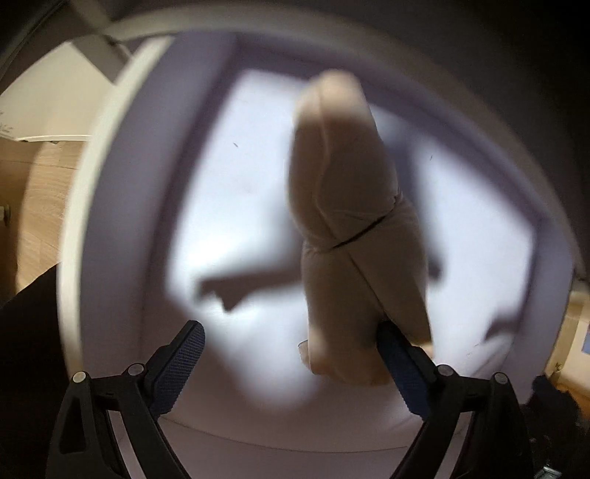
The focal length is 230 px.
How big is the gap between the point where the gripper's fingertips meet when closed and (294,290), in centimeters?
1.4

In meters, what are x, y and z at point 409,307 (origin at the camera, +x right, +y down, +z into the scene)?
(0.049, 0.022, 0.084)

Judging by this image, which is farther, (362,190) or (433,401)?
(362,190)

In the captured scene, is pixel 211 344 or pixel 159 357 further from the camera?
pixel 211 344

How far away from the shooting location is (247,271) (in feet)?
0.421

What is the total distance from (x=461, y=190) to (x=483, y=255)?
0.059 m

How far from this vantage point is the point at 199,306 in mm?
128

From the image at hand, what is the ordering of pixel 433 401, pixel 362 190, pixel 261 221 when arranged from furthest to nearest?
pixel 261 221, pixel 362 190, pixel 433 401

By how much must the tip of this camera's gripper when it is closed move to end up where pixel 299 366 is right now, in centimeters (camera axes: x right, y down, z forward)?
(0.5, 3.7, 0.4)

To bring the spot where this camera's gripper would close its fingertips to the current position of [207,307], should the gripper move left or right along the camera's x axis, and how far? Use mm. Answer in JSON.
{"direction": "left", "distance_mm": 51}

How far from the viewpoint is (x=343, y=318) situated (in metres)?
0.091

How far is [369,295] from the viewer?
3.46 inches

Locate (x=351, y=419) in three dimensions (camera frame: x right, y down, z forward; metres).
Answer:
(0.048, 0.130, 0.141)

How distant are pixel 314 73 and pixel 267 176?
9.0cm

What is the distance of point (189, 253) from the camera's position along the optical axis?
0.411 ft

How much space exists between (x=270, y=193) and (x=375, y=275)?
0.248 ft

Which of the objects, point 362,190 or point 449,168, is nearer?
point 362,190

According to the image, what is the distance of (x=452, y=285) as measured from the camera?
140mm

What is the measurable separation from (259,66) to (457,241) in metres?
0.195

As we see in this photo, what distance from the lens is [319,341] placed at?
0.099 m

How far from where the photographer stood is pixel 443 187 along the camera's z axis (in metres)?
0.135

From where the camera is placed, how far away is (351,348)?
9.4 centimetres

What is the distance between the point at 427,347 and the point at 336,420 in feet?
0.345

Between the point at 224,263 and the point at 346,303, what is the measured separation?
0.241 feet

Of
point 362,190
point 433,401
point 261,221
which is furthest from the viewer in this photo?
point 261,221

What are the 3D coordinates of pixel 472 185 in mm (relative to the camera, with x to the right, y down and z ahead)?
(152, -59, 139)

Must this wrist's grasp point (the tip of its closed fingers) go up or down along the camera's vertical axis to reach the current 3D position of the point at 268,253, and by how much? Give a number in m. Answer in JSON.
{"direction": "up", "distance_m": 0.036}
